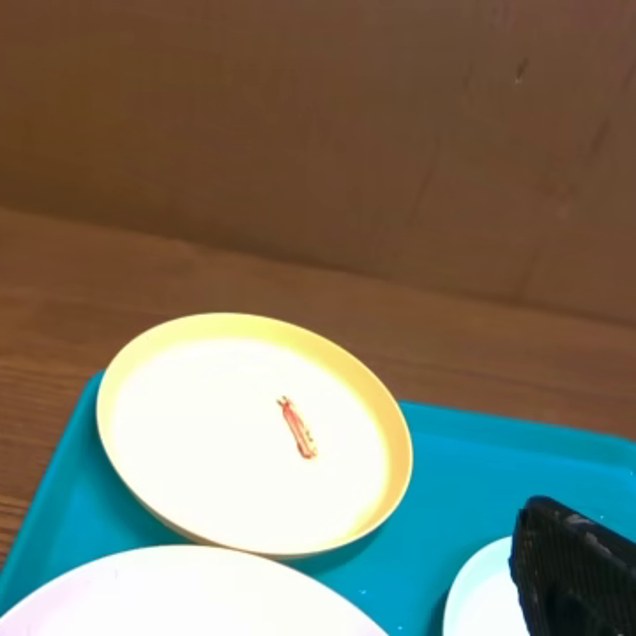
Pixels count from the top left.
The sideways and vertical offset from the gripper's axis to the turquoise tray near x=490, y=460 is 16.9 cm right and 17.8 cm down.
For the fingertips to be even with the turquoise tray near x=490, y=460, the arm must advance 22.9 cm.
